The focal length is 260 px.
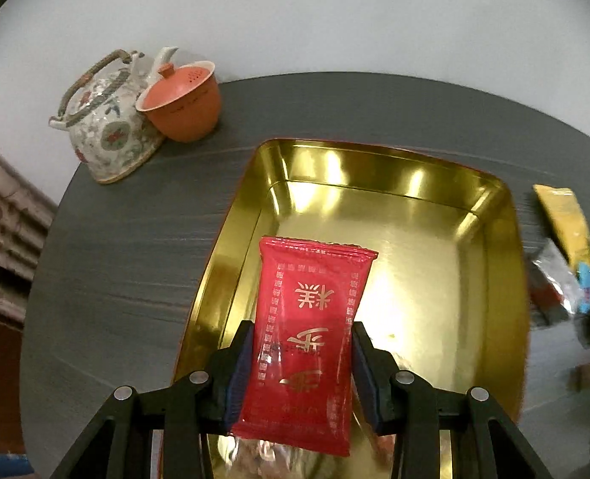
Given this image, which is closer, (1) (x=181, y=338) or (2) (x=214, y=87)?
(1) (x=181, y=338)

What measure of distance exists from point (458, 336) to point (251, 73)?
0.372 meters

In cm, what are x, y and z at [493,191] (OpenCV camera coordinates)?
(13.3, -3.6, 13.9)

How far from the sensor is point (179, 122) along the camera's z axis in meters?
0.216

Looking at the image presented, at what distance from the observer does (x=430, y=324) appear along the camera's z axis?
0.144 meters

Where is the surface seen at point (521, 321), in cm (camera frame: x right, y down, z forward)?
(12.2, 4.1, 9.7)

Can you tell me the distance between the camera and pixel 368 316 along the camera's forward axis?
153 millimetres

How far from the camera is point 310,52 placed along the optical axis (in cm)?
27.0

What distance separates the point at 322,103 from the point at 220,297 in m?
0.227

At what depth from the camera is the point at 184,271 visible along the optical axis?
0.186 m

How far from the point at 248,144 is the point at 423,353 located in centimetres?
22.9

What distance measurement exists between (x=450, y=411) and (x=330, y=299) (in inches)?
2.70

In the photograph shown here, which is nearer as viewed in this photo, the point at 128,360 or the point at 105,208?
the point at 128,360

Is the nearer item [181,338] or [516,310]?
[516,310]

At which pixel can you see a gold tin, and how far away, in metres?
[499, 269], 0.133 metres

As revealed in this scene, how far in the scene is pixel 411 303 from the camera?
15.2cm

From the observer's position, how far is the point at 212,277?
0.134 m

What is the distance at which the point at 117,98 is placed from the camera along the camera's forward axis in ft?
0.640

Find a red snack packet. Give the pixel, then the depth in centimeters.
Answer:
(306, 346), 10.5 centimeters
